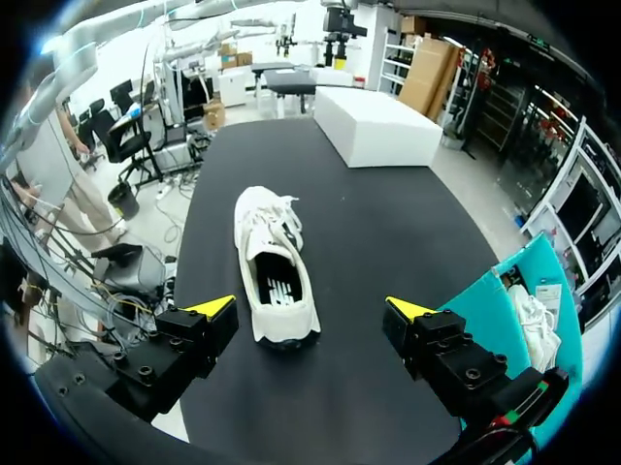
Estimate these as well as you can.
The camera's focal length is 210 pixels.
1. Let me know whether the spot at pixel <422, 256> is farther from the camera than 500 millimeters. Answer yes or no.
no
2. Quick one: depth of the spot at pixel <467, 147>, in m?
2.765 meters
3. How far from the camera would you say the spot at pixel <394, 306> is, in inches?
3.8 inches
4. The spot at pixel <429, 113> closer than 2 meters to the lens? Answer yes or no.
no
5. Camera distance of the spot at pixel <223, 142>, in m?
0.601 meters
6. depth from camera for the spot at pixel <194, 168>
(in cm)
168.9 centimeters
